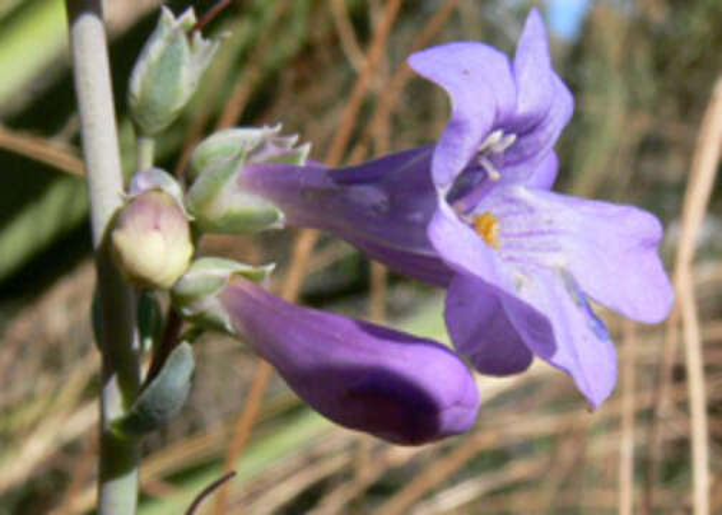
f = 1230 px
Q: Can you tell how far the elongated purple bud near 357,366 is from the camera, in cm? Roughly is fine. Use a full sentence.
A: Seen from the camera, the elongated purple bud near 357,366 lies at a depth of 7 centimeters.
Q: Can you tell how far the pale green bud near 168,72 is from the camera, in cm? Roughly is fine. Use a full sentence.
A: In this image, the depth of the pale green bud near 168,72 is roughly 8 centimeters.
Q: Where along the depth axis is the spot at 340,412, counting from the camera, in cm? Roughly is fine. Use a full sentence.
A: In this image, the depth of the spot at 340,412 is roughly 7 centimeters.
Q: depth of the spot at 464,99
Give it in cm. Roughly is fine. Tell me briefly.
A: The depth at the spot at 464,99 is 7 centimeters.
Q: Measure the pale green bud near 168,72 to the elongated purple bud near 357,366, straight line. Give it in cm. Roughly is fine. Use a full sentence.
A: The direct distance between the pale green bud near 168,72 and the elongated purple bud near 357,366 works out to 2 centimeters.
